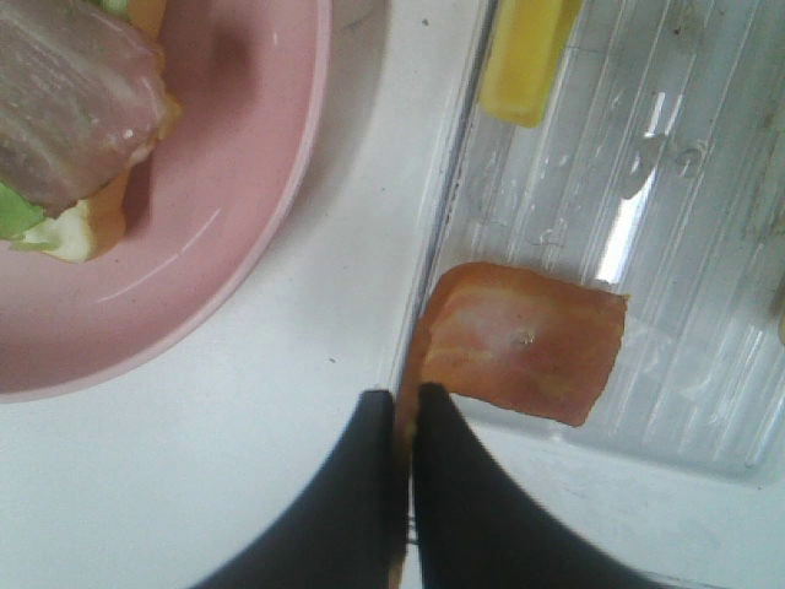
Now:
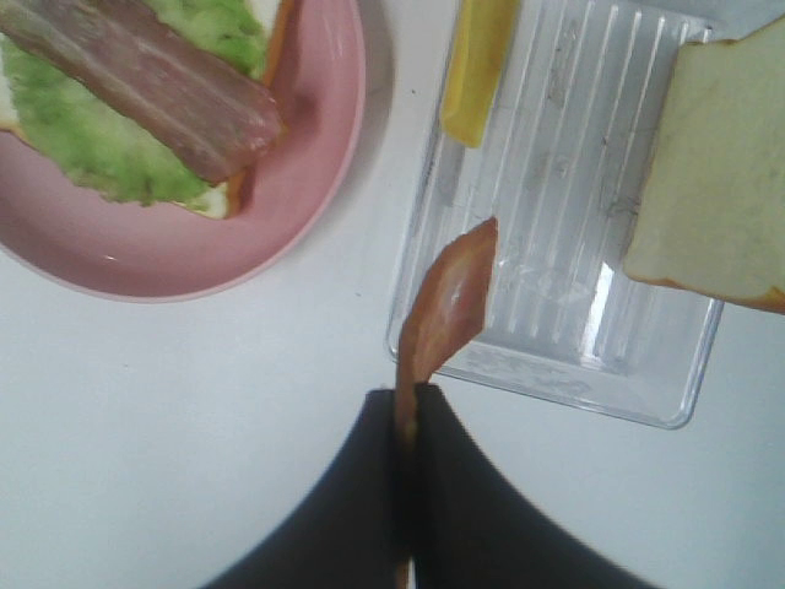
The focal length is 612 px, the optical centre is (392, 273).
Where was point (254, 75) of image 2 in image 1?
[114, 4]
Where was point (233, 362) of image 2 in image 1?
[146, 457]
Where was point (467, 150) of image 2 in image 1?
[519, 130]
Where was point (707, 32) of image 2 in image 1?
out of view
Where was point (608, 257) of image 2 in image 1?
[751, 309]
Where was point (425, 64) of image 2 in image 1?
out of view
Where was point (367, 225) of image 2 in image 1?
[346, 254]
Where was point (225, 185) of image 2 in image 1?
[84, 206]
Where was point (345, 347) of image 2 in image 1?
[316, 438]
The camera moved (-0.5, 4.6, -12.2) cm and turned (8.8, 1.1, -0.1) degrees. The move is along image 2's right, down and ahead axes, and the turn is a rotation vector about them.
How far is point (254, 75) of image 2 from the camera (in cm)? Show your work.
In image 1: (114, 4)
Lens distortion: small
Without the rotation = (114, 4) rotated by (-8.8, -1.1, 0.1) degrees = (115, 108)
Disparity in x = 115 - 254 = -139 px
Pixels from centre = 115 - 392 = -277 px
Depth = (focal length · move right - pixels from centre · move ahead) / disparity = (612 · (-0.5) - (-277) · (-12.2)) / (-139) = (-306 - 3379.4) / (-139) = -3685.4 / (-139) = 26.5 cm
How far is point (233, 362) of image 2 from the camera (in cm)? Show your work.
In image 1: (146, 457)
Lens distortion: small
Without the rotation = (146, 457) rotated by (-8.8, -1.1, 0.1) degrees = (116, 567)
Disparity in y = 567 - 362 = 205 px
Pixels from centre = 567 - 273 = 294 px
Depth = (focal length · move down - pixels from centre · move ahead) / disparity = (612 · 4.6 - 294 · (-12.2)) / 205 = (2815.2 - (-3586.8)) / 205 = 6402 / 205 = 31.2 cm
